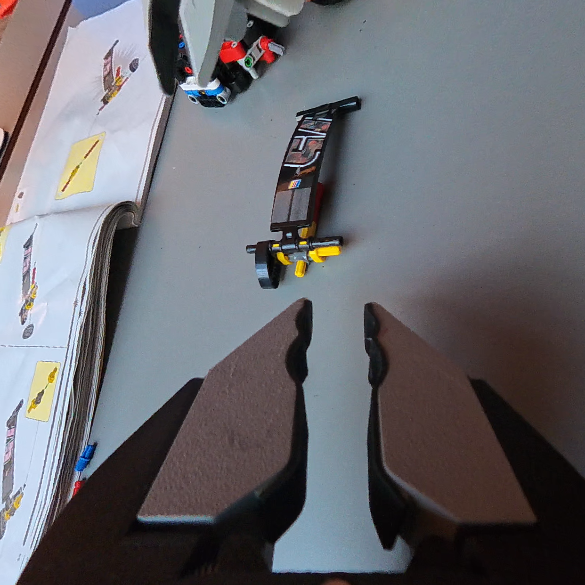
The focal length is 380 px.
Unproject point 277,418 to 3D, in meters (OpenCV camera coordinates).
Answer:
(-0.003, 0.028, 0.081)

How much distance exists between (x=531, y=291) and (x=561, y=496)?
10.7 cm

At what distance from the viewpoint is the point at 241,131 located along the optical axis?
0.28 meters

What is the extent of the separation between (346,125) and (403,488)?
0.22 m

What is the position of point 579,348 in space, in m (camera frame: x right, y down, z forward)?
(0.108, 0.021, 0.128)

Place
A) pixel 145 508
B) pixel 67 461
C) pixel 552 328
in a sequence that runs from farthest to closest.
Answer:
pixel 67 461 → pixel 552 328 → pixel 145 508

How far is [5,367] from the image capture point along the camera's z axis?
0.31 meters

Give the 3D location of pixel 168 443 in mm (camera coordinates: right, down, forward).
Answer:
(-24, 31, 77)

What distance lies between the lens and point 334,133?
238 millimetres

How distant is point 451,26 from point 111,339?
0.927ft

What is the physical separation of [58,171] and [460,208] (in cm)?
36.8

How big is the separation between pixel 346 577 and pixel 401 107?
22.7 cm

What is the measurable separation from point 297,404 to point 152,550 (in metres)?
0.04

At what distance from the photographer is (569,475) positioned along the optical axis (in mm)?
61

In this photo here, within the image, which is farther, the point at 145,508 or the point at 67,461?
the point at 67,461

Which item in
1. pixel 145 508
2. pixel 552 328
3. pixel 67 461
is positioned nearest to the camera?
pixel 145 508

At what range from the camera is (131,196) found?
0.32m

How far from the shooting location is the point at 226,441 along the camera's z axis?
0.252 feet

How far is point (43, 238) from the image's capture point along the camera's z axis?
33.3 cm

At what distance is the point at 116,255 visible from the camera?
1.013ft

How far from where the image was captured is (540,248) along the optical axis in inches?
5.89
